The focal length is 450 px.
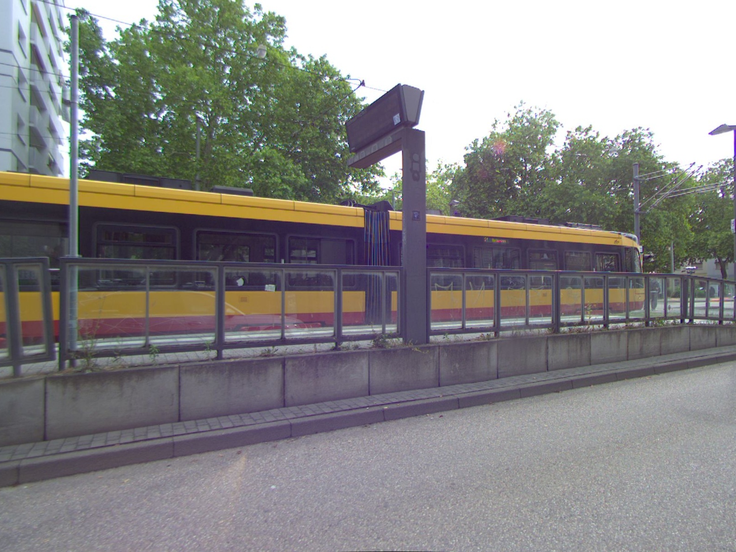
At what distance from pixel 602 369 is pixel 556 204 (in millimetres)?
40617

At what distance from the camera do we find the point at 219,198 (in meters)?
10.3

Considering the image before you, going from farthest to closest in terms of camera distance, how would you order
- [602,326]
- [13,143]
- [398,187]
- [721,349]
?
[13,143]
[721,349]
[602,326]
[398,187]

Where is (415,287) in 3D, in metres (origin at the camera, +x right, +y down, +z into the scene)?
(0.61, 0.14, 5.78)

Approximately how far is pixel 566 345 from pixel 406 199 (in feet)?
11.3

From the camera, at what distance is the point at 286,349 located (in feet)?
16.4

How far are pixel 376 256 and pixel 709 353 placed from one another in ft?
24.8

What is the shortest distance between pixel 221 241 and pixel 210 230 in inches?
101

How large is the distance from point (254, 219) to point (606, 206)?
130ft

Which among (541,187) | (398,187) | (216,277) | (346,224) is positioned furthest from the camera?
(541,187)

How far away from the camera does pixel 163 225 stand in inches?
382

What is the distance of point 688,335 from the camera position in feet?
27.9

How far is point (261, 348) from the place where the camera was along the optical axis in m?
5.08

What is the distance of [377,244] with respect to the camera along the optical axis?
12.2m

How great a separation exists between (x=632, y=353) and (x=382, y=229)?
6.79m

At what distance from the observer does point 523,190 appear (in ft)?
162

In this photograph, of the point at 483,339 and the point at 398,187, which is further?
the point at 483,339

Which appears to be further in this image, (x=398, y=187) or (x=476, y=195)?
(x=476, y=195)

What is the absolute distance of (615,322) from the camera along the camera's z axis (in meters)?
7.99

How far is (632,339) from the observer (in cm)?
767

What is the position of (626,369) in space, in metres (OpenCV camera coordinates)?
(4.01, 1.39, 6.80)

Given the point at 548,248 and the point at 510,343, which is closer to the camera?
the point at 510,343

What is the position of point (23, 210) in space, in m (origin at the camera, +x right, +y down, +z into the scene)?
(-6.29, -1.15, 8.70)
